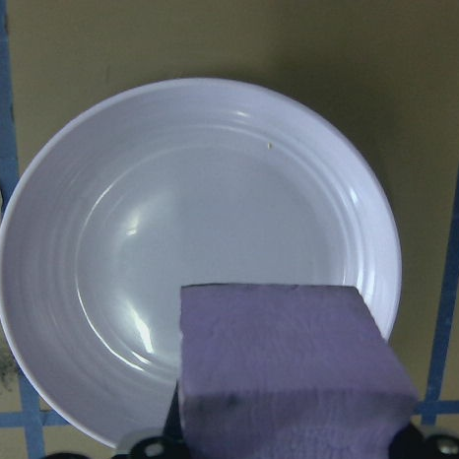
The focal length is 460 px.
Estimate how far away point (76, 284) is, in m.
0.24
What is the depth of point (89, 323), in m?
0.25
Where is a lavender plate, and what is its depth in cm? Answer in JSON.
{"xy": [99, 256], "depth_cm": 24.0}
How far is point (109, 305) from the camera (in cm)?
24.8
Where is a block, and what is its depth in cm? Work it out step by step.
Pixel: (291, 378)
Endpoints: (180, 378), (409, 378)
Span in pixels = 409 − 180 = 229 px
Real span ≈ 6.1 cm
Distance from the camera = focal length × real span ÷ span in pixels = 460 × 6.1 ÷ 229 = 12.3 cm
